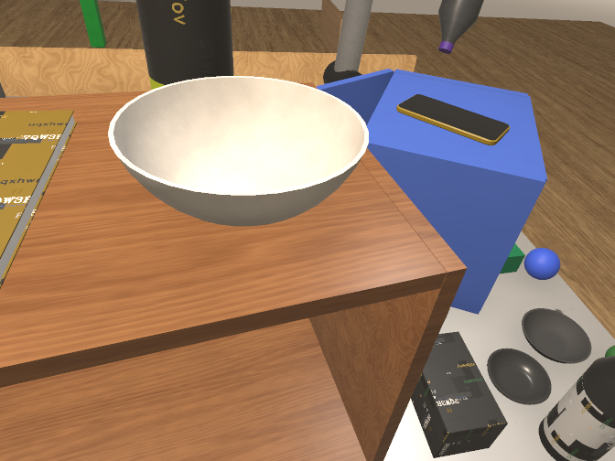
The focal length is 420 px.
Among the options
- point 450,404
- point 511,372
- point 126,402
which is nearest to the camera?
point 450,404

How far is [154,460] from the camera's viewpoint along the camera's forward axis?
1.540 ft

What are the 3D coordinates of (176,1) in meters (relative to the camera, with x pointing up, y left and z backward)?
(0.174, 0.099, -0.325)

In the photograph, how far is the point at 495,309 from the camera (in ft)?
2.253

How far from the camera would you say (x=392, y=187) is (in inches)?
13.55

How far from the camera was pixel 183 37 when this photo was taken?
0.342 meters

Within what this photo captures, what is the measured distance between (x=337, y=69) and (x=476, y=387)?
27.90 inches

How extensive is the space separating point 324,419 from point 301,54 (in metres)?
1.019

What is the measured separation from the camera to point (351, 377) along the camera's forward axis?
19.10 inches

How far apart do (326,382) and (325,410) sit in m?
0.037

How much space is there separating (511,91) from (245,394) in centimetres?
66.1

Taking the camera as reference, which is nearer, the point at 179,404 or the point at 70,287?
the point at 70,287

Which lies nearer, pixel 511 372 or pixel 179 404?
pixel 179 404

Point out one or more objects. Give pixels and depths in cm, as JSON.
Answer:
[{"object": "ball", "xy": [542, 263], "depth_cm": 71.2}, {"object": "bowl", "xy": [519, 376], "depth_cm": 58.9}, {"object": "bottle", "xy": [606, 403], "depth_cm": 42.8}, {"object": "box", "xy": [455, 401], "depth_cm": 49.0}]

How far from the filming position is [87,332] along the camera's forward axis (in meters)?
0.222

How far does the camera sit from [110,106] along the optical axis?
420 mm

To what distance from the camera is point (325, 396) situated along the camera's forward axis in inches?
21.17

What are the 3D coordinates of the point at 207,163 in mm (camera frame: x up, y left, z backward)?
(54, 80, -343)
